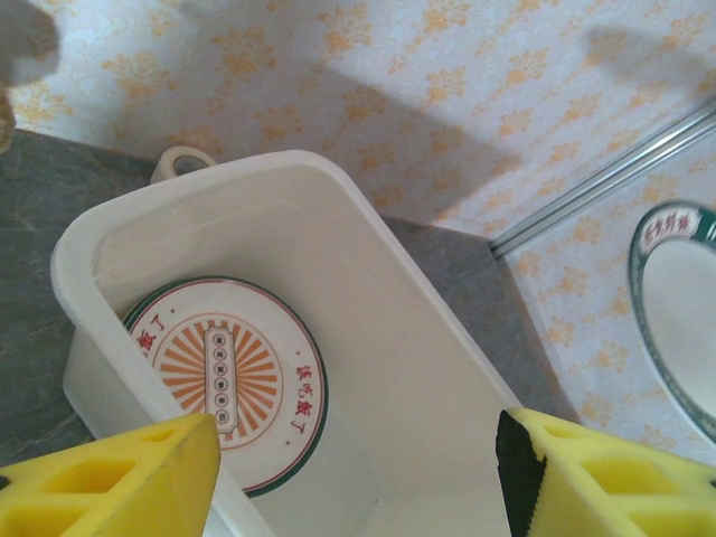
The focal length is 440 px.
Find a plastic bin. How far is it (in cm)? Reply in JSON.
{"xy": [404, 463], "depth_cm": 42.9}
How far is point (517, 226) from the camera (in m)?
0.852
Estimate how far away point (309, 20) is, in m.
0.383
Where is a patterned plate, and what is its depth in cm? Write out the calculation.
Location: (232, 351)
Endpoints: (180, 281), (309, 454)
Size in the image = √((309 - 180)² + (454 - 281)²) = 216 px
Physical size ≈ 17.8 cm
Depth = focal length · physical size / size in the image = 440 · 17.8 / 216 = 36.3 cm
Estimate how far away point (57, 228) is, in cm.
37.7
